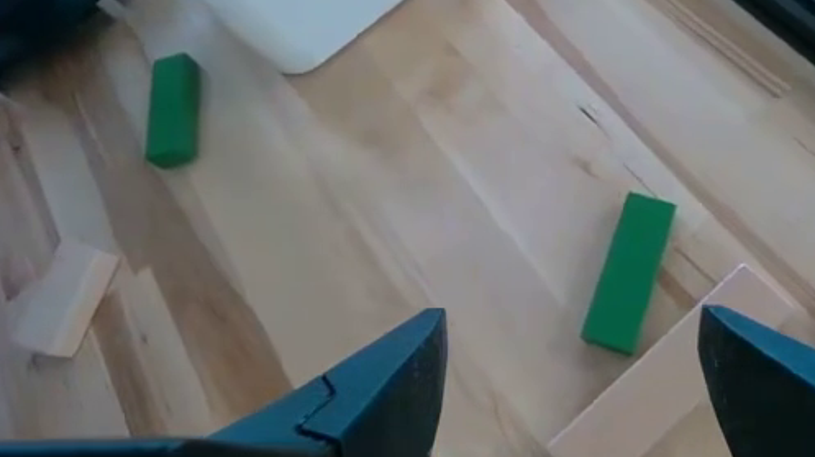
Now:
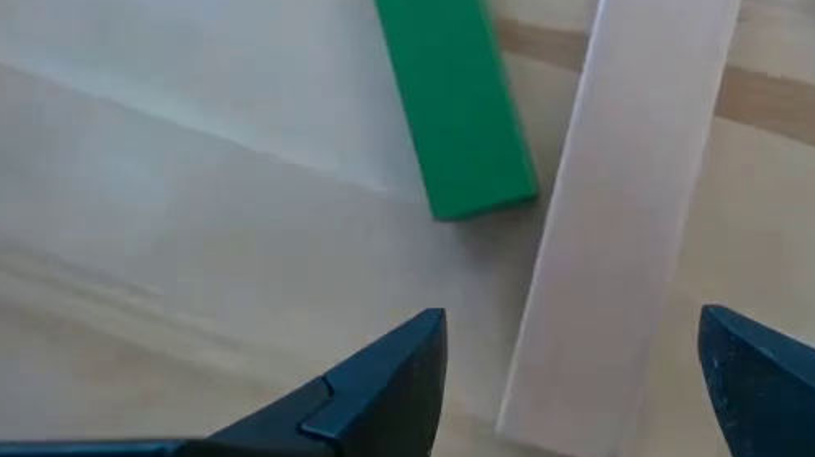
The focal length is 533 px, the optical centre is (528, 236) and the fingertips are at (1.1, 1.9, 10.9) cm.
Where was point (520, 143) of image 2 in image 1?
[640, 327]
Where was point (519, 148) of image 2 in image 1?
[638, 329]
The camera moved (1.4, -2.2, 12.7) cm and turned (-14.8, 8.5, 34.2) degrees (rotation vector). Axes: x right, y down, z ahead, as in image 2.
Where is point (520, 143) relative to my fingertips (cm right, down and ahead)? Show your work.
Match in image 1: (640, 327)
Lens distortion: small
Corrected for the turn = (640, 327) rotated by (14.8, -8.5, -34.2) degrees = (555, 141)
Disparity in x = 555 - 520 = 35 px
Pixels from centre = 555 - 528 = 27 px
Depth = (focal length · move right - pixels from centre · move ahead) / disparity = (533 · 1.4 - 27 · 12.7) / 35 = (746.2 - 342.9) / 35 = 403.3 / 35 = 11.5 cm
Right of the camera = (x - centre x) · depth / focal length = (520 - 528) · 11.5 / 533 = -0.2 cm
Down from the camera = (y - centre y) · depth / focal length = (143 - 236) · 11.5 / 533 = -2.0 cm
From the fingertips = (right, down, depth) - fingertips = (-0.2, -2.0, 11.5) - (1.1, 1.9, 10.9) = (-1.3, -3.9, 0.6) cm
If I closed now, would that point be between the fingertips? no
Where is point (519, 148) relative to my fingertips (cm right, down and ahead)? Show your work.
Match in image 1: (638, 329)
Lens distortion: small
Corrected for the turn = (638, 329) rotated by (14.8, -8.5, -34.2) degrees = (554, 144)
Disparity in x = 554 - 519 = 35 px
Pixels from centre = 554 - 528 = 26 px
Depth = (focal length · move right - pixels from centre · move ahead) / disparity = (533 · 1.4 - 26 · 12.7) / 35 = (746.2 - 330.2) / 35 = 416 / 35 = 11.9 cm
Right of the camera = (x - centre x) · depth / focal length = (519 - 528) · 11.9 / 533 = -0.2 cm
Down from the camera = (y - centre y) · depth / focal length = (148 - 236) · 11.9 / 533 = -2.0 cm
From the fingertips = (right, down, depth) - fingertips = (-0.2, -2.0, 11.9) - (1.1, 1.9, 10.9) = (-1.3, -3.9, 1.0) cm
If I closed now, would that point be between the fingertips? no
